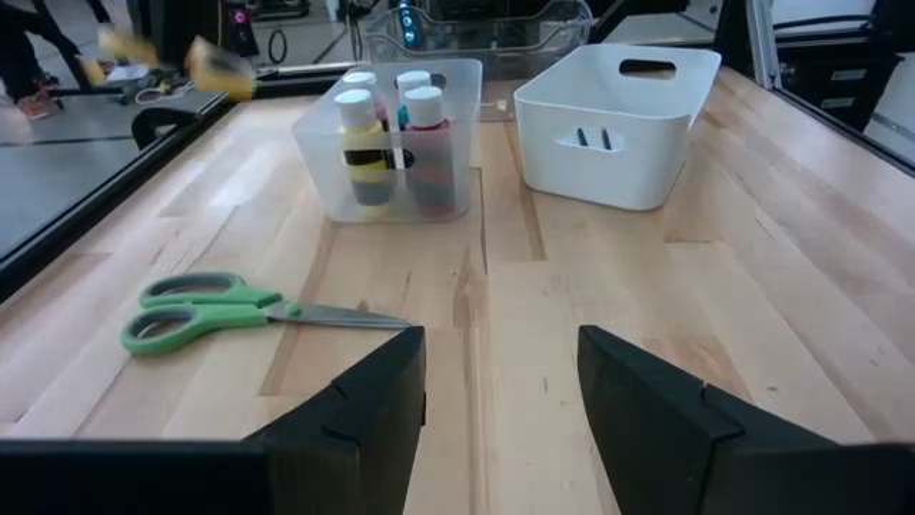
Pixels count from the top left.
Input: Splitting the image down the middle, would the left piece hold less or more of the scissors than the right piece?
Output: More.
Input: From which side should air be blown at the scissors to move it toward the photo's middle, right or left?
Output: Left.
